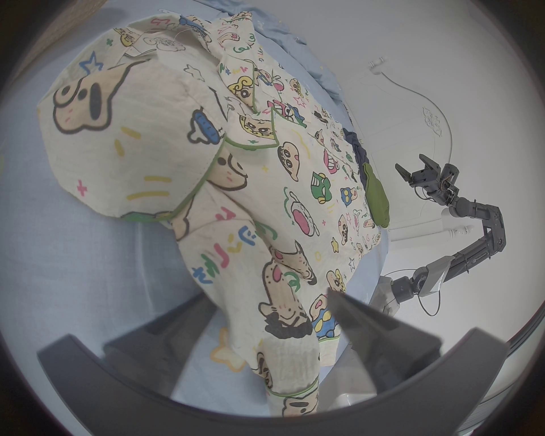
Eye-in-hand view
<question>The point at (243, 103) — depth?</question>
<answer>13.7 cm.</answer>
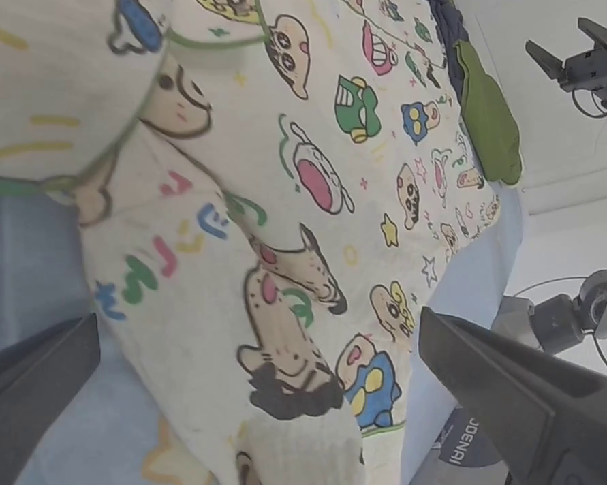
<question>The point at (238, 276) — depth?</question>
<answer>10.4 cm.</answer>
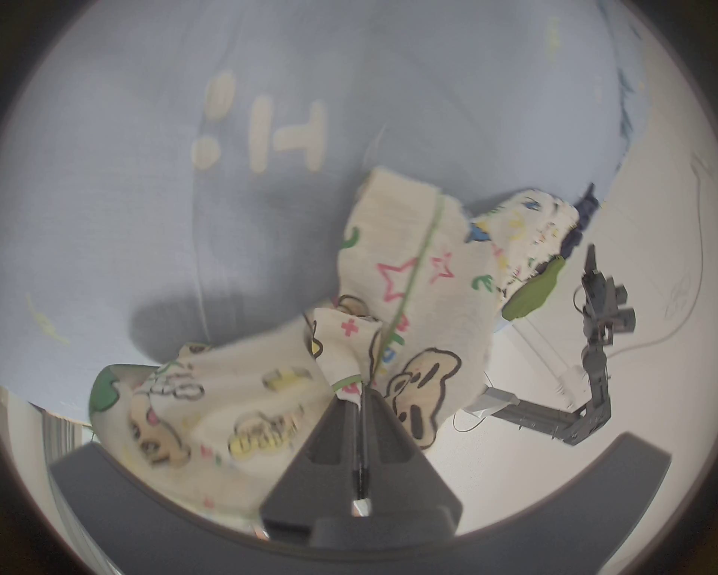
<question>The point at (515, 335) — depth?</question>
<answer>79.0 cm.</answer>
